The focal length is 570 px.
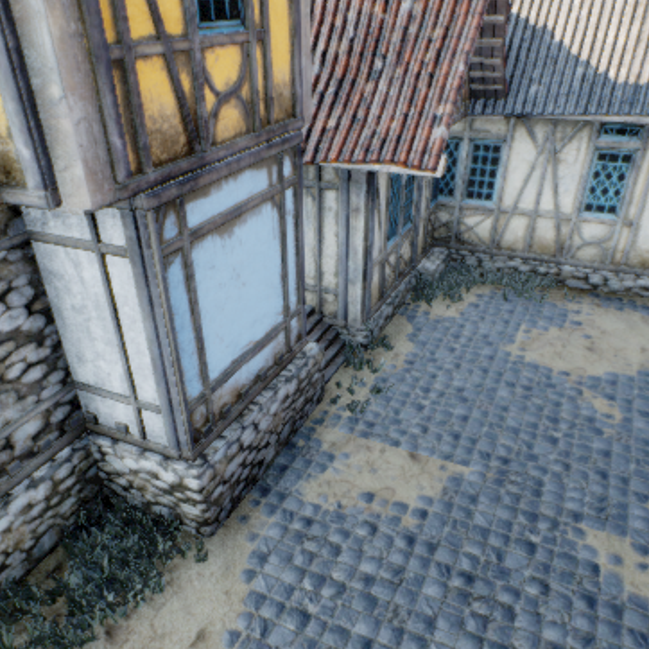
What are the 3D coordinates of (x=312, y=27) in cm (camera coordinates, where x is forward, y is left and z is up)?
(976, 21, 454)

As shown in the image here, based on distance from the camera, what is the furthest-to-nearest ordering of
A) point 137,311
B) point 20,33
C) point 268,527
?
point 268,527, point 137,311, point 20,33

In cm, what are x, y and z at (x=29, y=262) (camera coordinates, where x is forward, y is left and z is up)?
(592, 303, 59)

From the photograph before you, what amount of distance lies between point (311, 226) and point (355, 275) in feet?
3.65

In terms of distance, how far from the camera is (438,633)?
18.1ft

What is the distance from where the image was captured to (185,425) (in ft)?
20.3

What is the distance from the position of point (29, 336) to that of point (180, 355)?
5.40 ft

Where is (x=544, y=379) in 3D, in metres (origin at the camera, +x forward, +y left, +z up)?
(9.77, -3.69, -0.99)

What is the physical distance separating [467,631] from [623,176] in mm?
9855

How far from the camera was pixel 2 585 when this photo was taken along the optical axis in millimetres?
5833

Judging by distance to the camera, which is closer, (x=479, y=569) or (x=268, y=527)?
(x=479, y=569)

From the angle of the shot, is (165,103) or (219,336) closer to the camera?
(165,103)

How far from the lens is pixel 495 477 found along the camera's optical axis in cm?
761

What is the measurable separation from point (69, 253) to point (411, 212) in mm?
7814

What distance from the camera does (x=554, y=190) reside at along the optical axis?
12639mm

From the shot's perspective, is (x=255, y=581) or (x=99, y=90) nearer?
(x=99, y=90)

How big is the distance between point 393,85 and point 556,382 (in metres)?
5.35

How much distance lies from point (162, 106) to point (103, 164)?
2.91 feet

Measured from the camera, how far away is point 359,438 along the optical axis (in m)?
8.36

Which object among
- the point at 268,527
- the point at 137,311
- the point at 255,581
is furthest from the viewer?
the point at 268,527

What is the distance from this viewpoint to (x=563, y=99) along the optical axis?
11.7m

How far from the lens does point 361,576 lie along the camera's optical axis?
6158mm

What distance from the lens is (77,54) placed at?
4371 millimetres
